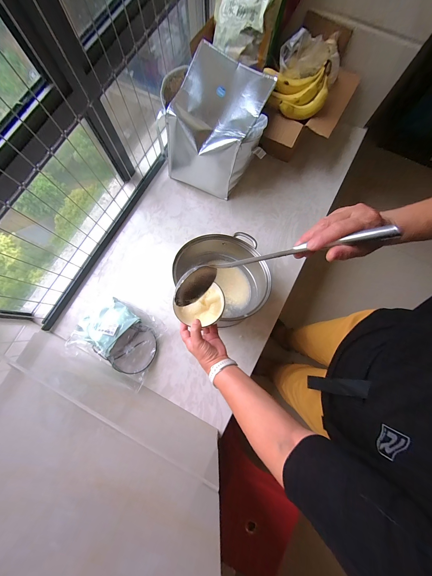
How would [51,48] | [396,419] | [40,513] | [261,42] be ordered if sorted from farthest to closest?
[261,42], [51,48], [396,419], [40,513]

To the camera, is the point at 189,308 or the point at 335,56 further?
the point at 335,56

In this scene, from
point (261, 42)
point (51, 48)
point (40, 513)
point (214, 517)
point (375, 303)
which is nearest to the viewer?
point (40, 513)

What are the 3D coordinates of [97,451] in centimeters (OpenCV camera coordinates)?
(-21.6, 29.8, 39.1)

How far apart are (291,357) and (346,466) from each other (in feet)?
3.365

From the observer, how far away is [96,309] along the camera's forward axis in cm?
73.6

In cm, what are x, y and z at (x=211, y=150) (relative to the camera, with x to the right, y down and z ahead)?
(-1.3, -45.1, 70.4)

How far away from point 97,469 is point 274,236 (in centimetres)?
86.0

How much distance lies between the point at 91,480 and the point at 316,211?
105.2 centimetres

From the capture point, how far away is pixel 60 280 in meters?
0.767

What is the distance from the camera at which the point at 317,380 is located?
0.524 m

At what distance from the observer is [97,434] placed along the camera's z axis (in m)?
0.432

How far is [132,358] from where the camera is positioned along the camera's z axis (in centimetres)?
73.7

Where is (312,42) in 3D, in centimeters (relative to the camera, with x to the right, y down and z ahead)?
(29.6, -75.1, 65.7)

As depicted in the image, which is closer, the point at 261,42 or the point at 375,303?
the point at 261,42

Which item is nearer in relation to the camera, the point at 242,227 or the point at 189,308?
the point at 189,308

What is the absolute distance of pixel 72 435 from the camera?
398 millimetres

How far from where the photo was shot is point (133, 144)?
3.219 ft

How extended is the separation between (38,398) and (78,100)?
2.601ft

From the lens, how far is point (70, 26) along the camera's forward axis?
47.7cm

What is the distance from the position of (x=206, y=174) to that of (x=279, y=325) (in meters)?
0.906

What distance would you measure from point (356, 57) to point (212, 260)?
0.885 m

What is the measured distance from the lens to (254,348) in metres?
0.800
